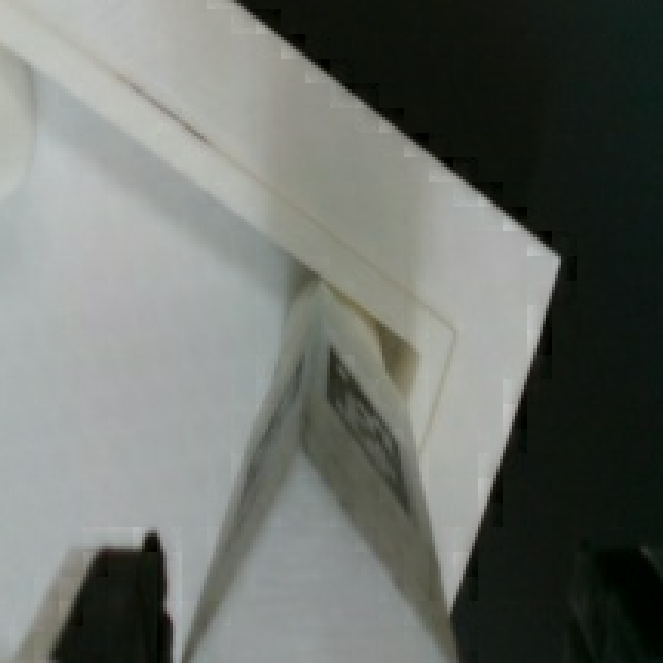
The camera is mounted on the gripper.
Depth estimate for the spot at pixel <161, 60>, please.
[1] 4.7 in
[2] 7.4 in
[1]
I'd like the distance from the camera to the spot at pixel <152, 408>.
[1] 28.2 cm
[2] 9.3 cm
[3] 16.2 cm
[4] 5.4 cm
[3]
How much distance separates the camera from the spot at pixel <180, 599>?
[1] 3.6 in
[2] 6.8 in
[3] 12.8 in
[2]
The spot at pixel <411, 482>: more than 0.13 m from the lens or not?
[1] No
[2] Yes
[1]
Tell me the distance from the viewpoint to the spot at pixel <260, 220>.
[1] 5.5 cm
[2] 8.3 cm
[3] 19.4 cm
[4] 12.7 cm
[4]
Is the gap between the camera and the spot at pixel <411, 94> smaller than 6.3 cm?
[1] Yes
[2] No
[2]
